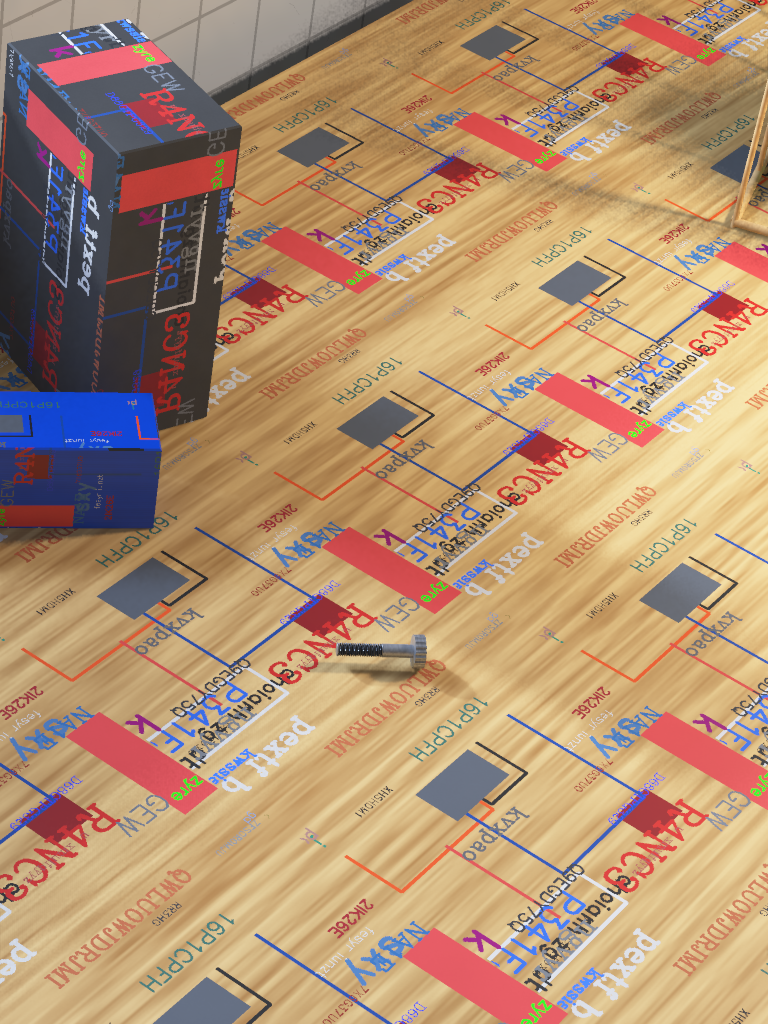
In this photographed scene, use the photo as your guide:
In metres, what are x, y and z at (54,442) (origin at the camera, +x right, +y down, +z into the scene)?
(-0.141, -0.030, 1.219)

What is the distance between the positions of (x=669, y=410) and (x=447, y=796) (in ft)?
0.99

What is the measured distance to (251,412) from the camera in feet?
4.36

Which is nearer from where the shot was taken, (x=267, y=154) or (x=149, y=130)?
(x=149, y=130)

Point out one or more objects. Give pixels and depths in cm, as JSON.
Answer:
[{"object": "bolt", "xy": [389, 650], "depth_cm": 119.8}]

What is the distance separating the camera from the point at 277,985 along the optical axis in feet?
3.47

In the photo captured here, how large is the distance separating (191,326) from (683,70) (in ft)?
1.56

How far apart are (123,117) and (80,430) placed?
13.6cm

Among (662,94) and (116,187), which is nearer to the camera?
(116,187)

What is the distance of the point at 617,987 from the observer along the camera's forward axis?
1080 millimetres

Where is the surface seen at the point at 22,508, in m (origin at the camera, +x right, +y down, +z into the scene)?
(-0.157, -0.002, 1.234)

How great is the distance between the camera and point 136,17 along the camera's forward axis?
1.51 metres

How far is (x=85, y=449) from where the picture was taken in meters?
1.22

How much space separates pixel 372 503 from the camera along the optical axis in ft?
4.23

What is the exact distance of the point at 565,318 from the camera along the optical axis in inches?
56.14

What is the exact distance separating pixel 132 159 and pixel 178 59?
374 millimetres

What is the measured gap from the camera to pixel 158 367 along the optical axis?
4.208ft
